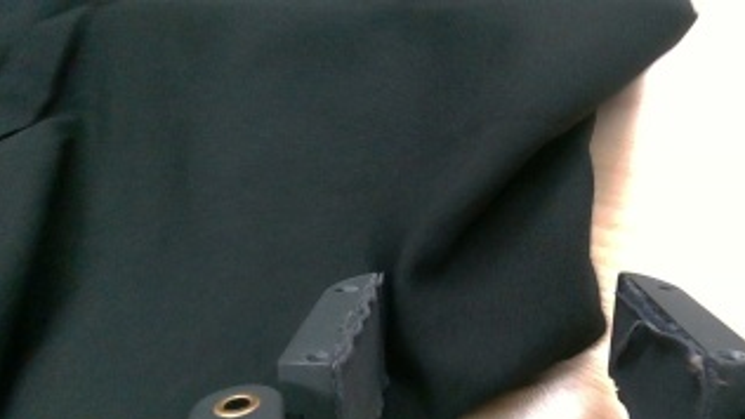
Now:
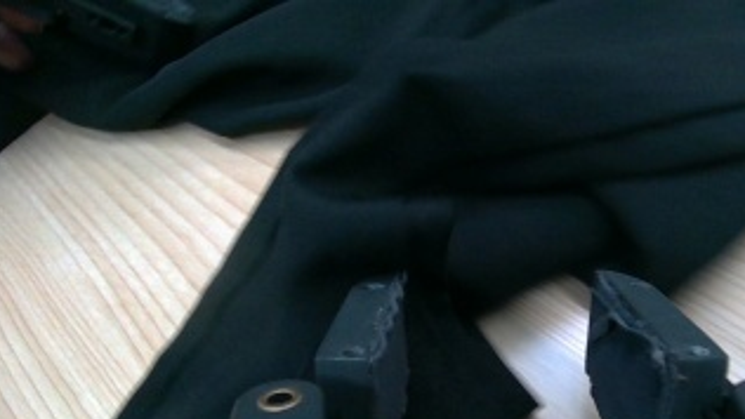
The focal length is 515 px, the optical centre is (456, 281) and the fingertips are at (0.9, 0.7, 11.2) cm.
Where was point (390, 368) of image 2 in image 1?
out of view
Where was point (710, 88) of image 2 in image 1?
[269, 0]
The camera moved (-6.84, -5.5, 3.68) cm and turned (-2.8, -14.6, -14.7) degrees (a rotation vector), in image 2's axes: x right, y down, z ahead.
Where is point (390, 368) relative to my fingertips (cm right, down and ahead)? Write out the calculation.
In image 1: out of view, so can't triangulate
Depth ≈ 8.3 cm
Right of the camera = (x - centre x) × depth / focal length = (390 - 456) × 8.3 / 515 = -1.1 cm
Down from the camera = (y - centre y) × depth / focal length = (368 - 281) × 8.3 / 515 = 1.4 cm
Offset = (right, down, depth) - fingertips = (-1.1, 1.4, 8.3) - (0.9, 0.7, 11.2) = (-2.0, 0.7, -2.9) cm
Between the fingers? maybe
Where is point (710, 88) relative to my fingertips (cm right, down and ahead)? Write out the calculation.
In image 1: (269, 0)
Lens distortion: small
With the camera's turn undone = (269, 0) rotated by (2.8, 14.6, 14.7) degrees = (481, -43)
Parallax in x = 481 - 710 = -229 px
Pixels from centre = 481 - 456 = 25 px
Depth = (focal length × move right - pixels from centre × move ahead) / parallax = (515 × (-6.84) - 25 × 3.68) / (-229) = (-3522.6 - 92) / (-229) = -3614.6 / (-229) = 15.8 cm
Right of the camera = (x - centre x) × depth / focal length = (710 - 456) × 15.8 / 515 = 7.8 cm
Down from the camera = (y - centre y) × depth / focal length = (88 - 281) × 15.8 / 515 = -5.9 cm
Offset = (right, down, depth) - fingertips = (7.8, -5.9, 15.8) - (0.9, 0.7, 11.2) = (6.9, -6.6, 4.6) cm
Between the fingers? no
